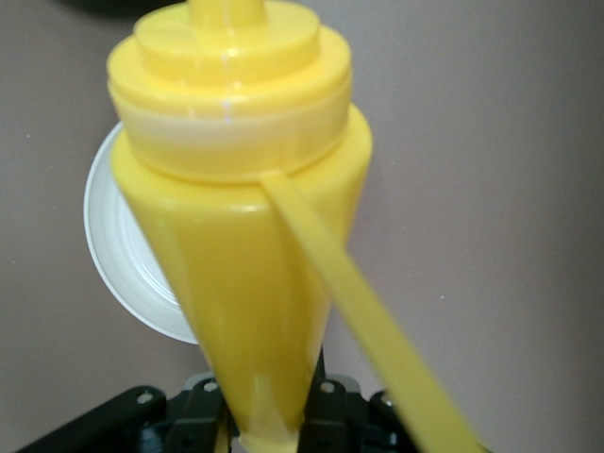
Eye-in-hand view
From the viewpoint of this photo, the spot at (x=471, y=432) is 323 millimetres away.
The camera sees the spot at (x=268, y=413) at a depth of 103 millimetres.
The spot at (x=365, y=412) is at a depth of 111 millimetres.
